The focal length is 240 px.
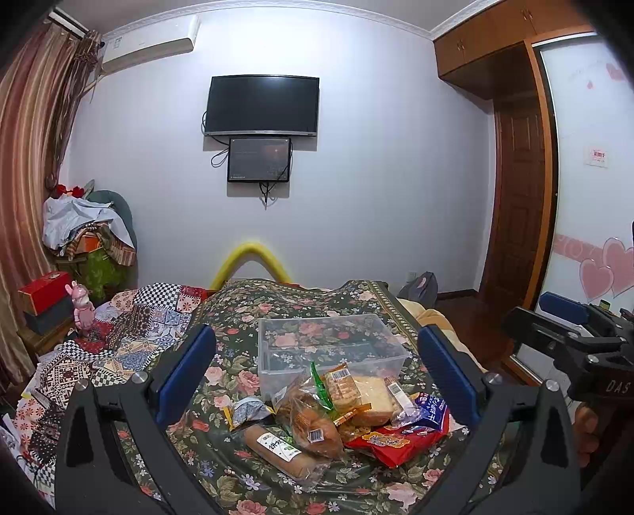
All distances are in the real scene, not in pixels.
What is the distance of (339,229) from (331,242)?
0.11 metres

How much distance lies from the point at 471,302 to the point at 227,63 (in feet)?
9.63

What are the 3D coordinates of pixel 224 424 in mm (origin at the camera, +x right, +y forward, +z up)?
(-144, 291, -261)

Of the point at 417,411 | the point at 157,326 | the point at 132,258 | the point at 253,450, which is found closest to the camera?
the point at 253,450

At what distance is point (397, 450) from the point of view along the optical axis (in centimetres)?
19.8

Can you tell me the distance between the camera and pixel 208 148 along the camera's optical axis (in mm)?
1384

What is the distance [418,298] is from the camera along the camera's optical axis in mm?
1595

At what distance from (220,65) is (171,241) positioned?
1.31 m

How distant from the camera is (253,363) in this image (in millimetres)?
445

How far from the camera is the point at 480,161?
5.881 ft

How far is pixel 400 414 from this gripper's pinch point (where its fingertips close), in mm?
265

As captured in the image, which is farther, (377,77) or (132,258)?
(377,77)

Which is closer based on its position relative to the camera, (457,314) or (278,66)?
(278,66)

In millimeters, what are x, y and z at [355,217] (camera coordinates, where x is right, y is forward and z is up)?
(271, 1715, 277)

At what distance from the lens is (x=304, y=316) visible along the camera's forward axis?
2.077 feet

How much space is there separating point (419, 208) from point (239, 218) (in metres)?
1.36

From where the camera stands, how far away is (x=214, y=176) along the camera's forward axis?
1.45 metres

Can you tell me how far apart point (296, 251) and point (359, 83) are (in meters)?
1.33

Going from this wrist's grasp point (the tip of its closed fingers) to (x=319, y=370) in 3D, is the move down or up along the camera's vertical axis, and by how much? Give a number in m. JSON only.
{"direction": "down", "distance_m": 0.142}

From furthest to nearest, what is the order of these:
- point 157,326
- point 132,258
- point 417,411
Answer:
point 132,258 > point 157,326 > point 417,411

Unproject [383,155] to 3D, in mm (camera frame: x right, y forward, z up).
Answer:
(477, 1625, 729)

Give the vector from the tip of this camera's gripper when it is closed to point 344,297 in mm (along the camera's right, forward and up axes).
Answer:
(93, 692, -107)

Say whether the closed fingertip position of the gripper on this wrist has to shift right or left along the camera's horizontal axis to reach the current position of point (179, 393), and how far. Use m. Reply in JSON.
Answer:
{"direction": "left", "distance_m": 0.052}

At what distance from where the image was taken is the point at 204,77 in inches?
48.07

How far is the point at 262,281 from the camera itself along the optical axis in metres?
0.95

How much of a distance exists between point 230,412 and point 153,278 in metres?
1.64

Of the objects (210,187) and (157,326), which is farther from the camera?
(210,187)
